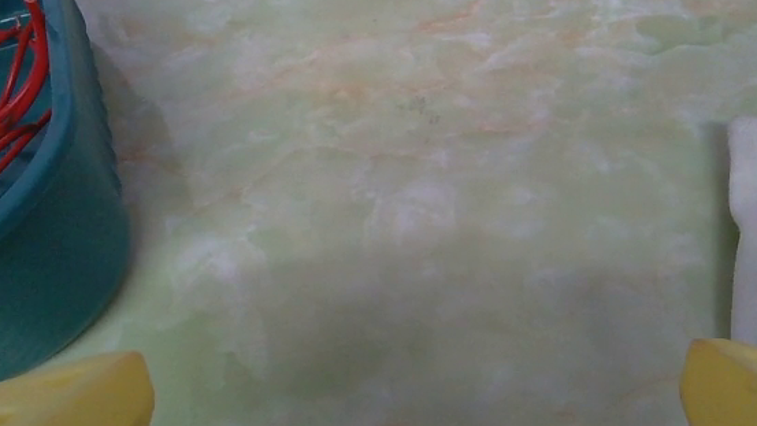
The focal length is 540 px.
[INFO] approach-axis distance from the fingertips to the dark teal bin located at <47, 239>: 0.05 m
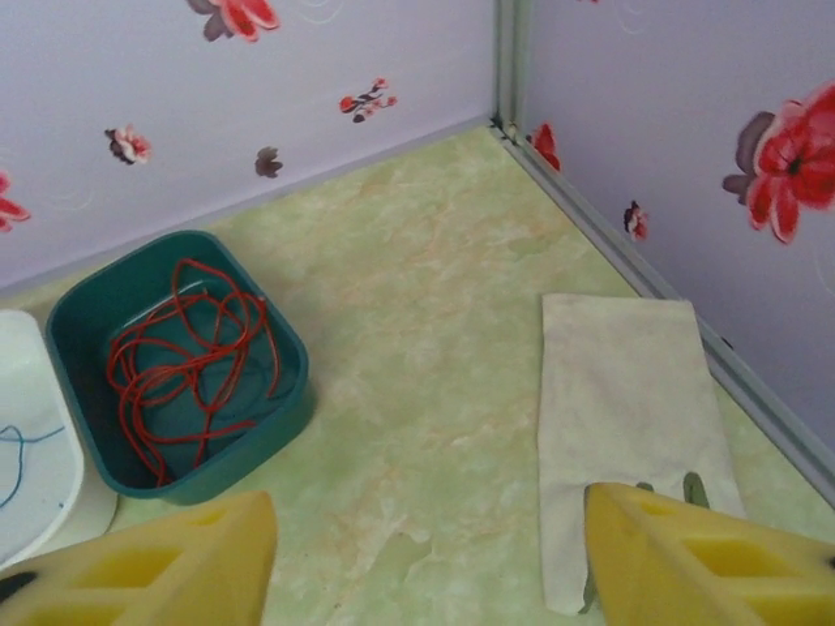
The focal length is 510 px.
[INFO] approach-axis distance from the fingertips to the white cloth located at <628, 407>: 0.26 m
